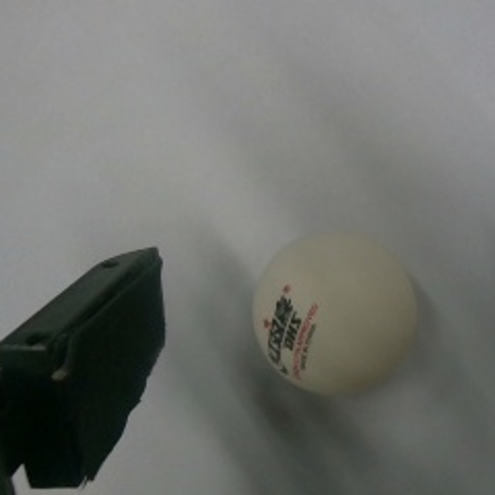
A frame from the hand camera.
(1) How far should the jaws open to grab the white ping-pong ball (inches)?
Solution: 1.5
